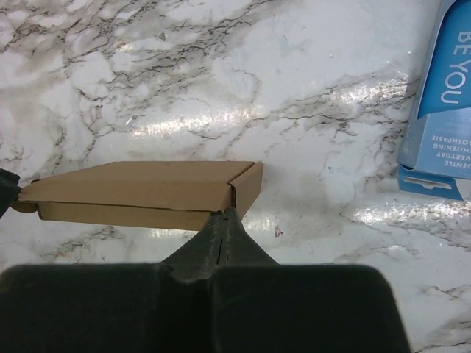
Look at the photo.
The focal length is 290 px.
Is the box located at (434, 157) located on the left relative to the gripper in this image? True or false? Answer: False
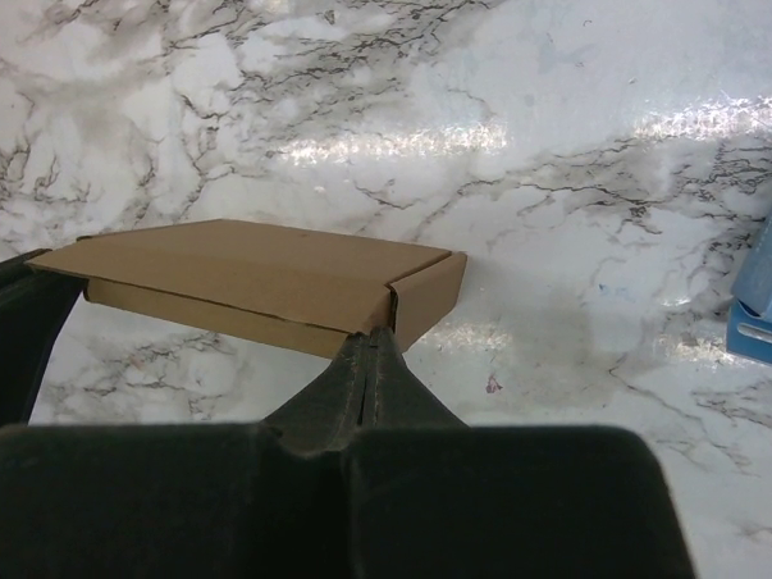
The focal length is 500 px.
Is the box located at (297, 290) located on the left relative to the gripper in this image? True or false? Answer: True
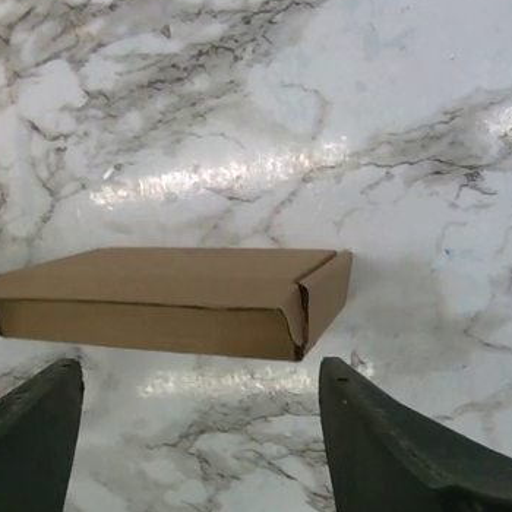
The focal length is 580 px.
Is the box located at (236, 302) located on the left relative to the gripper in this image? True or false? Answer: False
